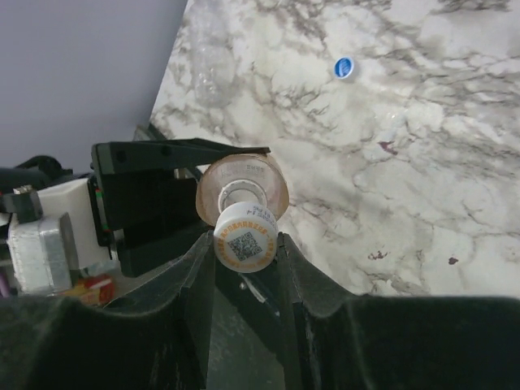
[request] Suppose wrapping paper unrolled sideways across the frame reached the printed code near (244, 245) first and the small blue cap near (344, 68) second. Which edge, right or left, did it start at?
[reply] left
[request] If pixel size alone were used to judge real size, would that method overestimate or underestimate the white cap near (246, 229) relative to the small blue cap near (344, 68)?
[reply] overestimate
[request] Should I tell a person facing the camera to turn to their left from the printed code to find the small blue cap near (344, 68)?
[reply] yes
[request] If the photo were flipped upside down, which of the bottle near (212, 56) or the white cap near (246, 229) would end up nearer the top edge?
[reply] the white cap
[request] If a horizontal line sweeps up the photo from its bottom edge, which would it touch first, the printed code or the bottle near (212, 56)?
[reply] the printed code
